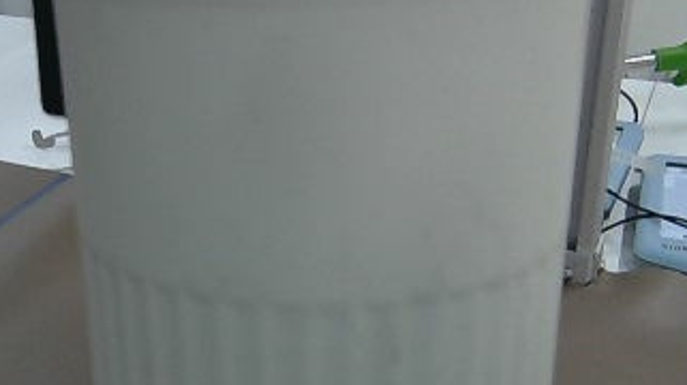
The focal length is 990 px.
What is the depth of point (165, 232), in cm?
15.6
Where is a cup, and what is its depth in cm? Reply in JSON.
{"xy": [322, 125], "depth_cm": 14.0}
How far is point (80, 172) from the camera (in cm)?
17.0
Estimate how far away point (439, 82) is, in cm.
13.9
